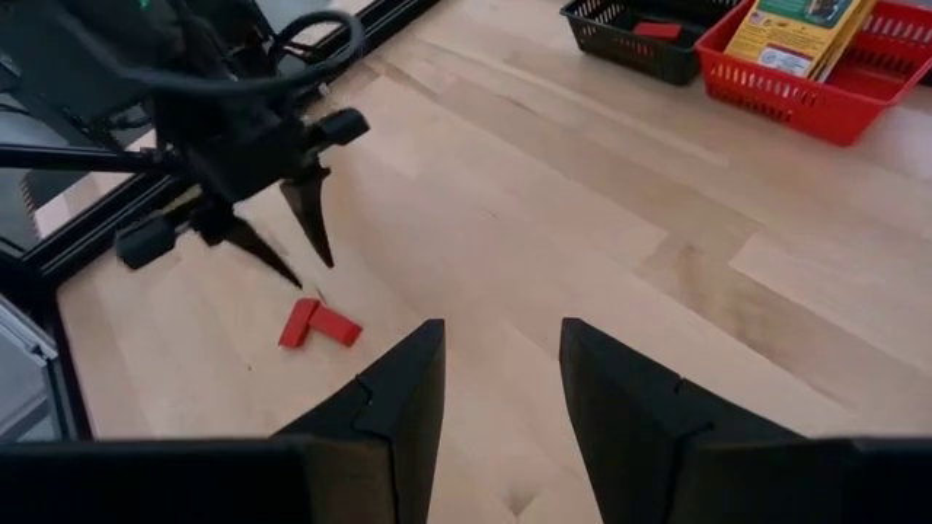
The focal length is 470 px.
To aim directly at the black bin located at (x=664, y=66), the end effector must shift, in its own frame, up.
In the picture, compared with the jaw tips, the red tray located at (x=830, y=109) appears higher.
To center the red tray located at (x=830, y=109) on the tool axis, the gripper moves 27.4 centimetres right and 3.6 centimetres up.
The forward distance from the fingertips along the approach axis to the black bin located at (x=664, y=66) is 39.7 centimetres.
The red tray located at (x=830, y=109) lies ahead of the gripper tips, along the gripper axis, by 28.7 centimetres.
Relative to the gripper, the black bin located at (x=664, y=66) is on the right.
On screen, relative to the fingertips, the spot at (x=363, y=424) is lower.
